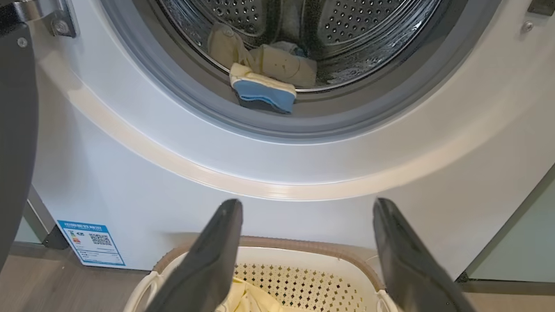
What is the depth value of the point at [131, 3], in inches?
The camera is 11.6 inches from the point at [131, 3].

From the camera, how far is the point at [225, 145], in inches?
15.4 inches or so.

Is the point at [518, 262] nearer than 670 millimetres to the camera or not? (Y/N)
Y

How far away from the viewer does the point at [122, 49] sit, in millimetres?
The point at [122, 49] sits about 323 millimetres away.

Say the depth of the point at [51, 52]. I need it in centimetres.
It's roughly 32.8 centimetres from the lens.

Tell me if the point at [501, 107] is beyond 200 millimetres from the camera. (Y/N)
Y

